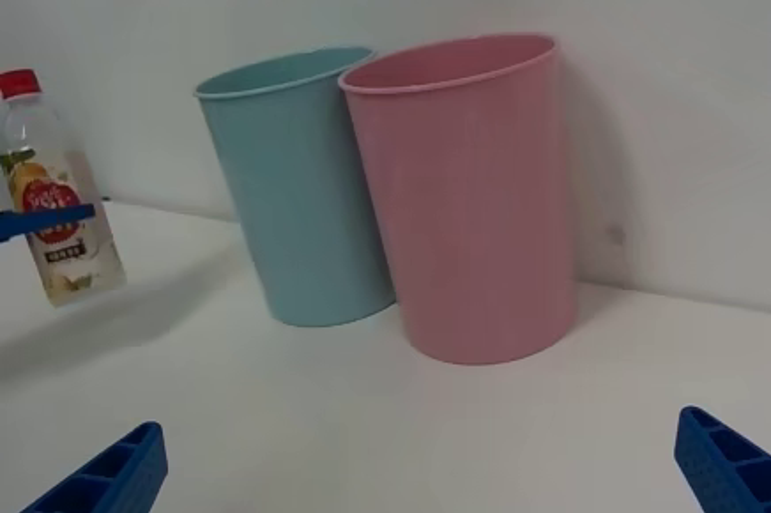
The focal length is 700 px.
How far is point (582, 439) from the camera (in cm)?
44.0
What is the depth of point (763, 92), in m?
0.471
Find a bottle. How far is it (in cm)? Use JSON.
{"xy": [53, 202], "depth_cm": 63.0}
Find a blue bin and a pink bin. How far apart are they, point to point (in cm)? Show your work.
Blue bin: pixel (299, 179), depth ≈ 57.0 cm
Pink bin: pixel (464, 188), depth ≈ 47.3 cm
Difference across the image ≈ 12.9 cm
Depth difference = 57.0 - 47.3 = 9.7 cm
Distance = √(difference across the image² + depth difference²) = √(12.9² + 9.7²) = 16.1 cm
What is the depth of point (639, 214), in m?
0.571
